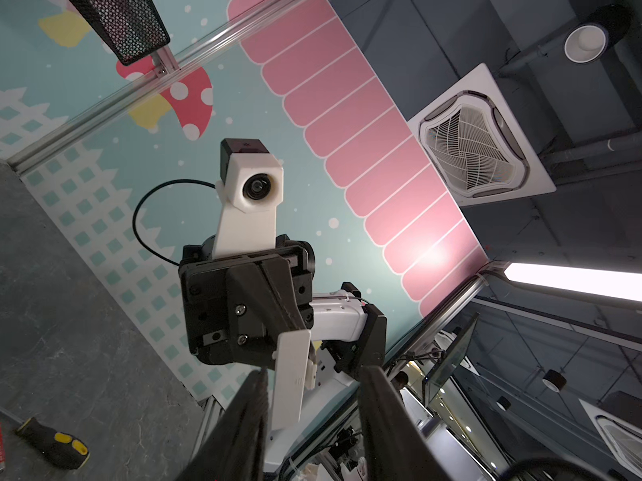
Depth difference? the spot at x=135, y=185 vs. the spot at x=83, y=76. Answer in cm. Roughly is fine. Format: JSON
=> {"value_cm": 14}
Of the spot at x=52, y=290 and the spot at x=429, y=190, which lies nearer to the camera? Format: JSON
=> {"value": "spot at x=52, y=290"}
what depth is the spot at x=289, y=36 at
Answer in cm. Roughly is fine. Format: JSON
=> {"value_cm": 82}
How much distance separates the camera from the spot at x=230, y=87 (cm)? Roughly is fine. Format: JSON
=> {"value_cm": 77}
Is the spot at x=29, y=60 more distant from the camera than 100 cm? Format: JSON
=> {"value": false}
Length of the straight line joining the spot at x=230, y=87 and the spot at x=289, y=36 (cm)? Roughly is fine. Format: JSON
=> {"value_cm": 25}
